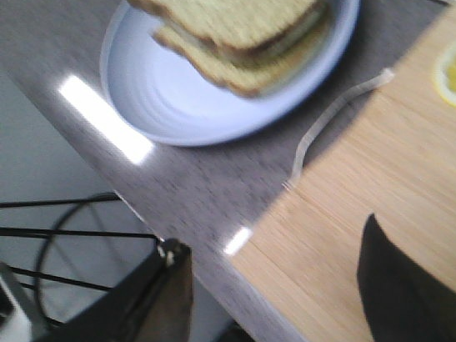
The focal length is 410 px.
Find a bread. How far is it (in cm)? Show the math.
Location: (232, 8)
Endpoints: (149, 12), (320, 12)
Size in the image = 320 − 149 = 171 px
True size ≈ 13.7 cm
Depth = focal length × true size ÷ size in the image = 410 × 13.7 ÷ 171 = 32.8 cm
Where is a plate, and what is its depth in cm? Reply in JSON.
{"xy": [152, 87], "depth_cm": 37.2}
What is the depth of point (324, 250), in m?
0.255
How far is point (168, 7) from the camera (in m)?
0.313
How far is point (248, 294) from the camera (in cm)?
27.8
